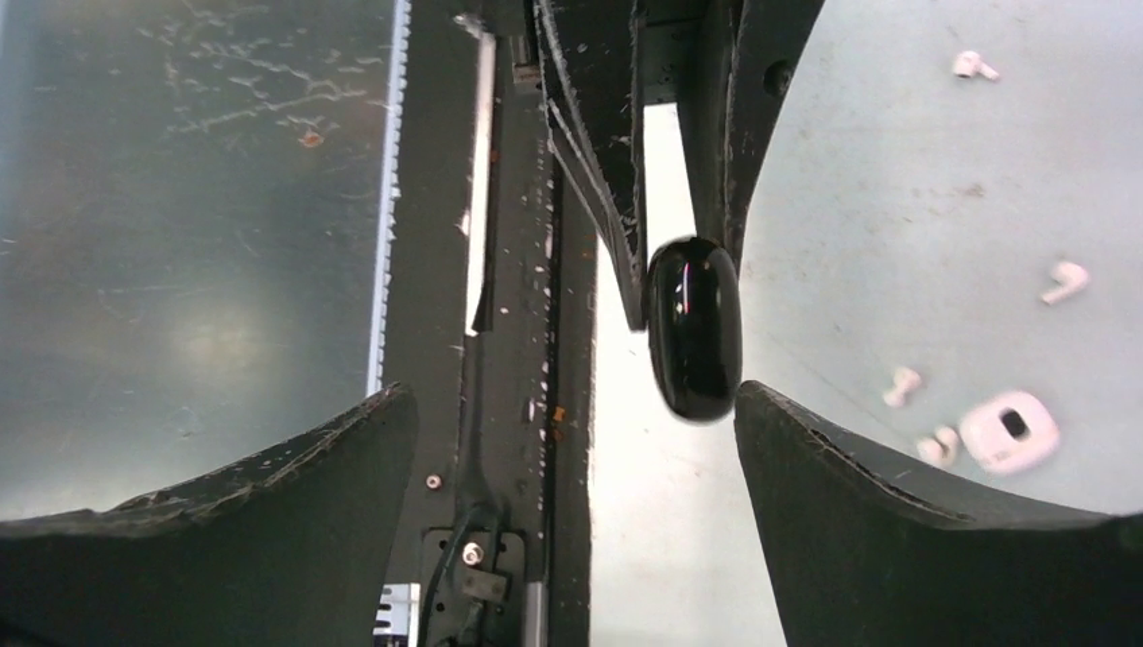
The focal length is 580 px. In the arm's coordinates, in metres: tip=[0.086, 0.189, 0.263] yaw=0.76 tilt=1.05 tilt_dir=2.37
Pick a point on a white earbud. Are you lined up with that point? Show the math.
White earbud: pixel (1069, 275)
Going straight down, the gripper lands at: (605, 412)
Offset right in the picture ≈ 0.318 m
Offset up in the picture ≈ 0.088 m
Picture right, in the arm's axes = (cos(yaw), sin(yaw)) = (cos(0.76), sin(0.76)) = (0.725, 0.689)
Picture up, in the arm's axes = (-sin(yaw), cos(yaw)) = (-0.689, 0.725)
Move = offset right × picture right + offset up × picture up = 0.318 × (0.725, 0.689) + 0.088 × (-0.689, 0.725) = (0.170, 0.283) m
New position = tip + move = (0.086, 0.189) + (0.170, 0.283) = (0.256, 0.472) m
Distance to move = √(0.170² + 0.283²) = 0.330 m
Lined up (within 0.02 m)? 0.330 ≥ 0.02, so no
